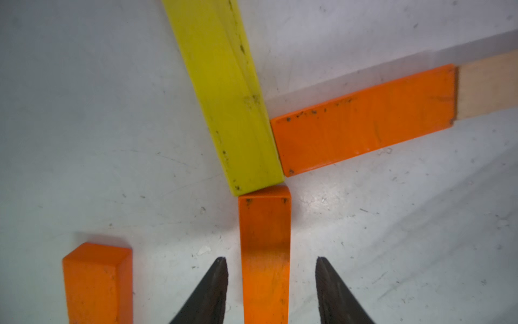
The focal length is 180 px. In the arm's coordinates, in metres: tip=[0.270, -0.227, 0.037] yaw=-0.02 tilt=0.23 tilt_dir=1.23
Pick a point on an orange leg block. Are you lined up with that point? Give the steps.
Orange leg block: pixel (265, 224)
Where the gripper would land: (267, 254)
Error right in the picture ≈ -0.001 m
Error up in the picture ≈ 0.018 m
Picture right, in the arm's axes = (cos(yaw), sin(yaw)) = (cos(-0.02), sin(-0.02)) = (1.000, -0.020)
Picture up, in the arm's axes = (-sin(yaw), cos(yaw)) = (0.020, 1.000)
Move = error right · picture right + error up · picture up = -0.001 · (1.000, -0.020) + 0.018 · (0.020, 1.000) = (-0.001, 0.018) m
New position = tip + move = (0.270, -0.227) + (-0.001, 0.018) = (0.269, -0.209) m
Length of the move = √((-0.001)² + 0.018²) = 0.018 m
Lined up (within 0.02 m)? 0.018 < 0.02, so yes
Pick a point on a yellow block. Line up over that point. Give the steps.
Yellow block: pixel (232, 97)
Where the gripper would land: (267, 254)
Error right in the picture ≈ -0.016 m
Error up in the picture ≈ 0.079 m
Picture right, in the arm's axes = (cos(yaw), sin(yaw)) = (cos(-0.02), sin(-0.02)) = (1.000, -0.020)
Picture up, in the arm's axes = (-sin(yaw), cos(yaw)) = (0.020, 1.000)
Move = error right · picture right + error up · picture up = -0.016 · (1.000, -0.020) + 0.079 · (0.020, 1.000) = (-0.014, 0.079) m
New position = tip + move = (0.270, -0.227) + (-0.014, 0.079) = (0.256, -0.148) m
Length of the move = √((-0.014)² + 0.079²) = 0.080 m
Lined up to begin with (within 0.02 m)? 0.080 ≥ 0.02, so no
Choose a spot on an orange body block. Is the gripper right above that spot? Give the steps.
Orange body block: pixel (364, 118)
Where the gripper would land: (267, 254)
Error right in the picture ≈ 0.046 m
Error up in the picture ≈ 0.070 m
Picture right, in the arm's axes = (cos(yaw), sin(yaw)) = (cos(-0.02), sin(-0.02)) = (1.000, -0.020)
Picture up, in the arm's axes = (-sin(yaw), cos(yaw)) = (0.020, 1.000)
Move = error right · picture right + error up · picture up = 0.046 · (1.000, -0.020) + 0.070 · (0.020, 1.000) = (0.047, 0.069) m
New position = tip + move = (0.270, -0.227) + (0.047, 0.069) = (0.317, -0.158) m
Length of the move = √(0.047² + 0.069²) = 0.083 m
Lined up (within 0.02 m)? 0.083 ≥ 0.02, so no
